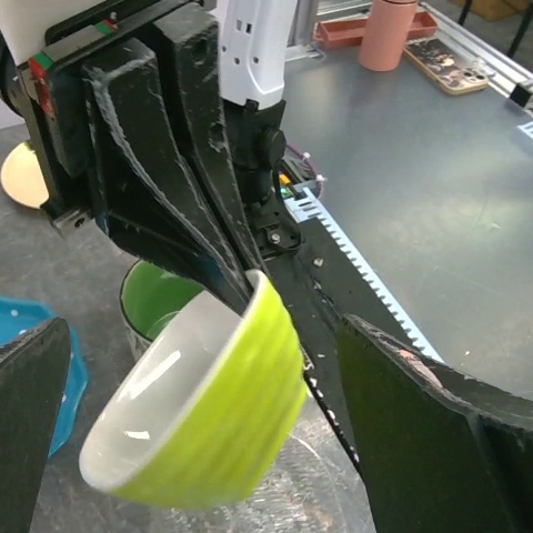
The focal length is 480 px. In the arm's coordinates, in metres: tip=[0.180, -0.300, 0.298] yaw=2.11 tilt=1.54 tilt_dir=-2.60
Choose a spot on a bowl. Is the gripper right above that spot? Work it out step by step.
Bowl: at (194, 422)
Going straight down, the gripper lands at: (221, 513)
Offset right in the image ≈ -0.003 m
Offset up in the image ≈ -0.025 m (measured parallel to the ground, though from here the point appears above the landing spot)
Image right, in the arm's axes = (cos(yaw), sin(yaw)) = (cos(2.11), sin(2.11)) = (-0.513, 0.858)
Image up, in the arm's axes = (-sin(yaw), cos(yaw)) = (-0.858, -0.513)
Move = offset right * image right + offset up * image up = -0.003 * (-0.513, 0.858) + (-0.025) * (-0.858, -0.513) = (0.023, 0.010) m
New position = tip + move = (0.180, -0.300) + (0.023, 0.010) = (0.203, -0.290) m
Length of the move = sqrt(0.023^2 + 0.010^2) = 0.025 m
Lined up (within 0.02 m)? 0.025 >= 0.02, so no
